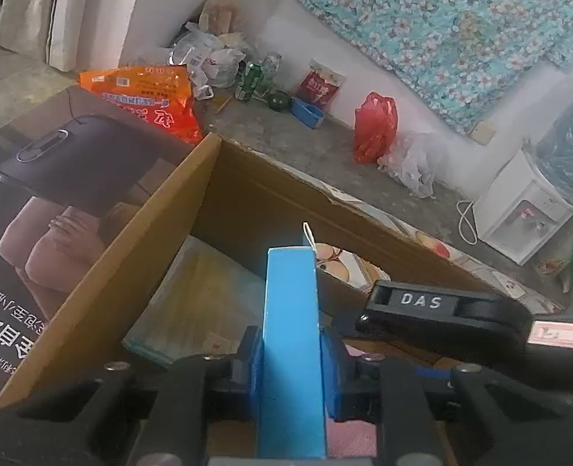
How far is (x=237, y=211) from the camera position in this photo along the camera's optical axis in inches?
13.15

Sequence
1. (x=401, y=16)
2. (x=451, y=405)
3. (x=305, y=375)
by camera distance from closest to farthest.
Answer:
(x=451, y=405), (x=305, y=375), (x=401, y=16)

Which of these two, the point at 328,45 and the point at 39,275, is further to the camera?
the point at 328,45

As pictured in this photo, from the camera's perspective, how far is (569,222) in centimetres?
146.4

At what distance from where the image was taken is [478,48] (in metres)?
1.391

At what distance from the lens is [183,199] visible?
0.269 meters

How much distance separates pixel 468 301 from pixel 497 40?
4.996 feet

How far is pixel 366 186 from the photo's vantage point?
147.9 centimetres

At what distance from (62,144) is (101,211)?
0.366ft

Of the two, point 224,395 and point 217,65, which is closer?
point 224,395

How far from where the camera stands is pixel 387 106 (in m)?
1.481

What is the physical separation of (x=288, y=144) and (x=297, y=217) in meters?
1.165

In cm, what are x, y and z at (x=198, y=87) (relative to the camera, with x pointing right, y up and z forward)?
(-29.3, 48.5, 139.9)

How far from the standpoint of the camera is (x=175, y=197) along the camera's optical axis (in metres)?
0.250

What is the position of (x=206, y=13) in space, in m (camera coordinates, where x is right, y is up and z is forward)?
(-0.297, 0.814, 1.474)

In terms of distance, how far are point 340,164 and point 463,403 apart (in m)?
1.446

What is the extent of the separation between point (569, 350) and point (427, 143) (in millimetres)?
1563

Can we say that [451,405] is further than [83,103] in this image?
No

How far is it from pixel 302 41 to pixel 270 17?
0.157 metres

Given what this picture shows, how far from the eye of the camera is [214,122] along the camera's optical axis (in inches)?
53.78

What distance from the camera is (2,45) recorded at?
116.7cm

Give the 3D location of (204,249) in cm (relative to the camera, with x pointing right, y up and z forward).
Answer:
(-6.6, -1.3, 35.2)

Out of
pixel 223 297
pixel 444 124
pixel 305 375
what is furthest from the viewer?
pixel 444 124
